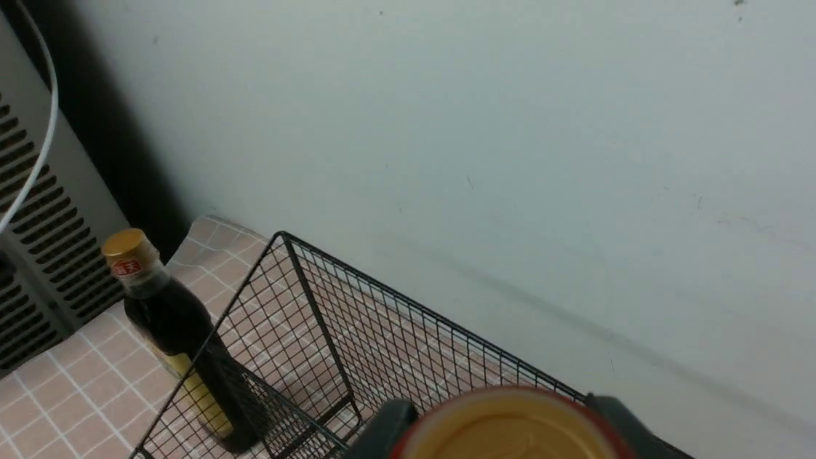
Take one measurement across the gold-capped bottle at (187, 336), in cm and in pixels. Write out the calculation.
True size: about 5.3 cm
Edge pixels: (158, 357), (210, 321)
Size in pixels = sqrt((210 - 158)^2 + (357 - 321)^2) = 63 px
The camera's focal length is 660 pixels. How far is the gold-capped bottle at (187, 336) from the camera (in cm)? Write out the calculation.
Depth = focal length * true size / size in pixels = 660 * 5.3 / 63 = 55.5 cm
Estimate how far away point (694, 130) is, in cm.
37.7
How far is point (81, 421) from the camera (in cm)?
73.1
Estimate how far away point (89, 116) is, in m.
1.149
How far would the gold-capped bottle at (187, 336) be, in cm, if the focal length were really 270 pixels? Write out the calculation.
Depth = focal length * true size / size in pixels = 270 * 5.3 / 63 = 22.7 cm
